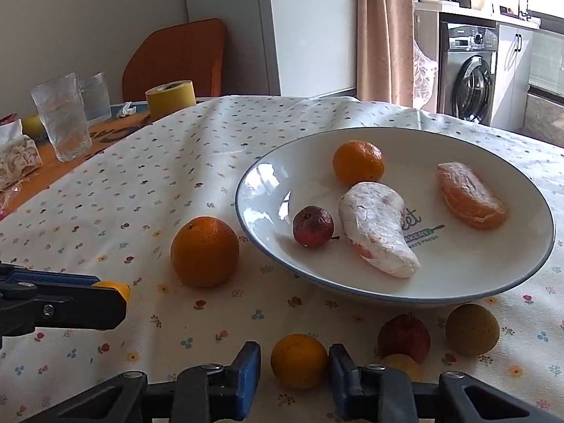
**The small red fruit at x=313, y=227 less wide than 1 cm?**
No.

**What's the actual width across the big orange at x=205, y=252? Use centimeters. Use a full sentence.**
A grasp on the big orange at x=205, y=252 requires a jaw opening of about 4.2 cm.

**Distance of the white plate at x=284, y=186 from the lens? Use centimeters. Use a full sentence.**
The camera is separated from the white plate at x=284, y=186 by 26.8 cm.

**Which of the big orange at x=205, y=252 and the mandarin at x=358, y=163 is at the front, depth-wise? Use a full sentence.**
Comparing the big orange at x=205, y=252 with the mandarin at x=358, y=163, the nearer to the camera is the big orange.

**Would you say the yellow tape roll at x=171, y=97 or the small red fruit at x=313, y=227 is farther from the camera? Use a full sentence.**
From the camera's viewpoint, the farther of the yellow tape roll at x=171, y=97 and the small red fruit at x=313, y=227 is the yellow tape roll.

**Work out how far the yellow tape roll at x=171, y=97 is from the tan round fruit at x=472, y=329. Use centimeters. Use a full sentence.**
As the crow flies, the yellow tape roll at x=171, y=97 to the tan round fruit at x=472, y=329 is 53.6 cm.

